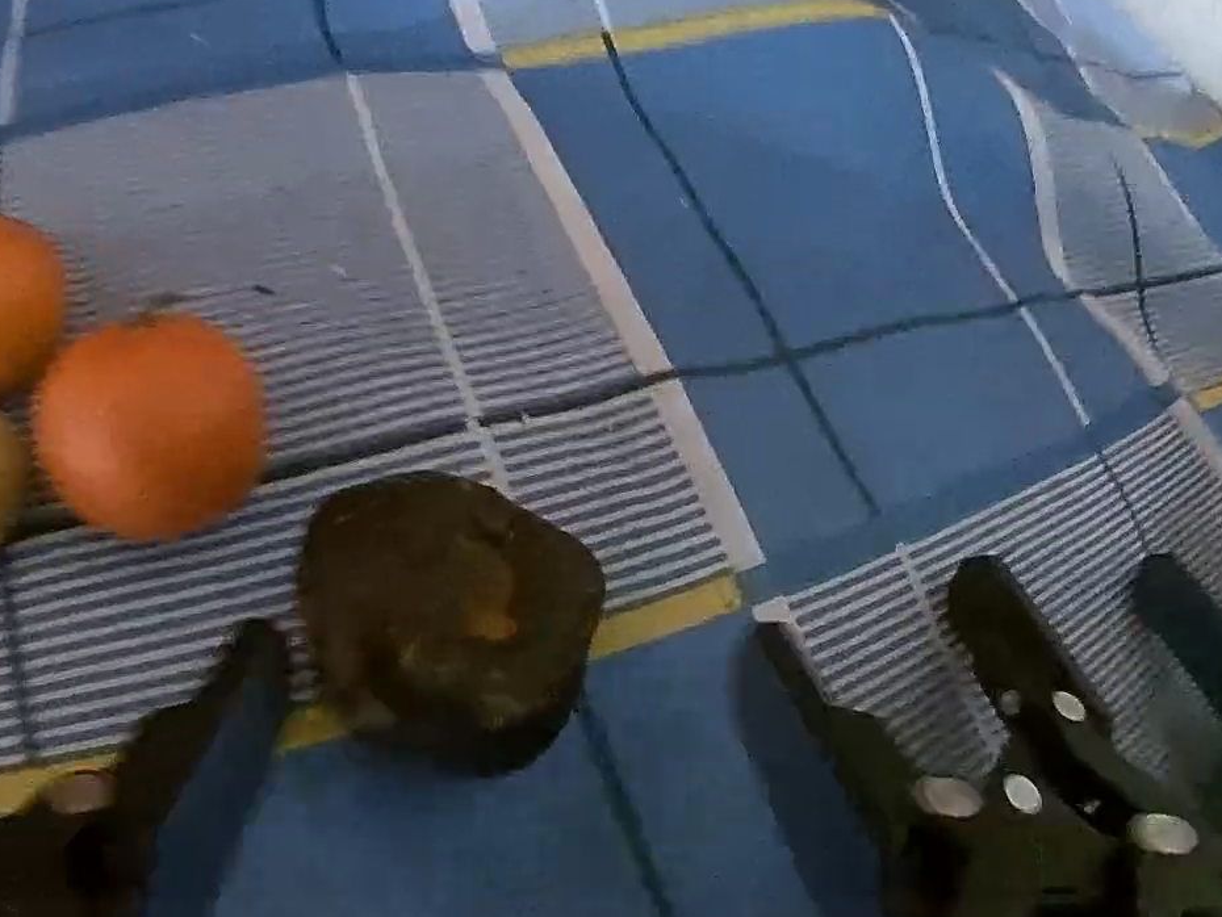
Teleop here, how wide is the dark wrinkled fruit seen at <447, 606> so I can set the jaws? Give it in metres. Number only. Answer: 0.044
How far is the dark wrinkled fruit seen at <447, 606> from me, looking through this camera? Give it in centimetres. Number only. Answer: 11.2
